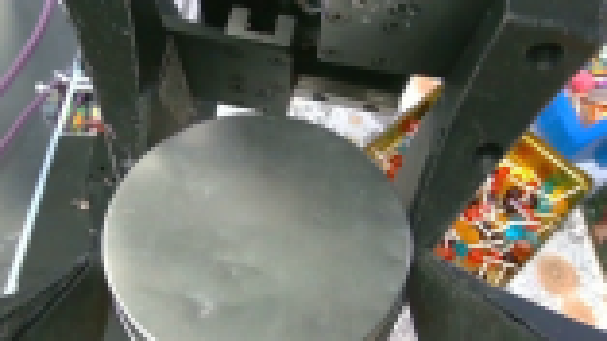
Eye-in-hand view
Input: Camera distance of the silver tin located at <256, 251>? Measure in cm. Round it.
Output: about 13 centimetres
